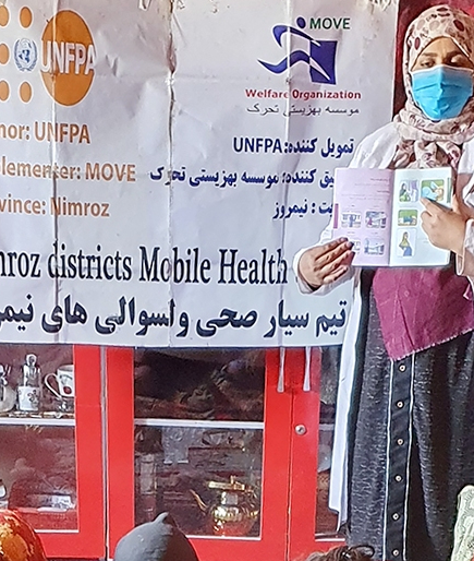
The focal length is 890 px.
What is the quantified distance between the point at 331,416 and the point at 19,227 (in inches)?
35.2

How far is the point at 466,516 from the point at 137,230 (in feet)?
3.23

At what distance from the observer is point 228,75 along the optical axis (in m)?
2.03

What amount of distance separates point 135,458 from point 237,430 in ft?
0.90

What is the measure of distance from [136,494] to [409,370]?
0.87 m

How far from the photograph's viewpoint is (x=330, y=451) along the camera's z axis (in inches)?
89.3

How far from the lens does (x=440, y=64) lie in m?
1.77

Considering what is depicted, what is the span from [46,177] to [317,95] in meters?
0.65

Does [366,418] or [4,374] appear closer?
[366,418]

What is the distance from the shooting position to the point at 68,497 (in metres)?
2.34

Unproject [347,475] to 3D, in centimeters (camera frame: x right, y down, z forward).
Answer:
(25, 43, 197)

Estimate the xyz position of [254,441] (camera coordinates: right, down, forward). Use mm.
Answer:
(45, 419, 2306)

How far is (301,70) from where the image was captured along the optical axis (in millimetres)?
2019

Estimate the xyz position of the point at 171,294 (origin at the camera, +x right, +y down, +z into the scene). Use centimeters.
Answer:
(-15, 3, 212)

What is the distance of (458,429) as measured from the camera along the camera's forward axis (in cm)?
186

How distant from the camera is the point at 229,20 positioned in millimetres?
2019

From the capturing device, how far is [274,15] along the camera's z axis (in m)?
2.01

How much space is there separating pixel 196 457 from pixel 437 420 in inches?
29.3

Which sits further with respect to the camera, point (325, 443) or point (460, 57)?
point (325, 443)

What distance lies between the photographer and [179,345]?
84.8 inches
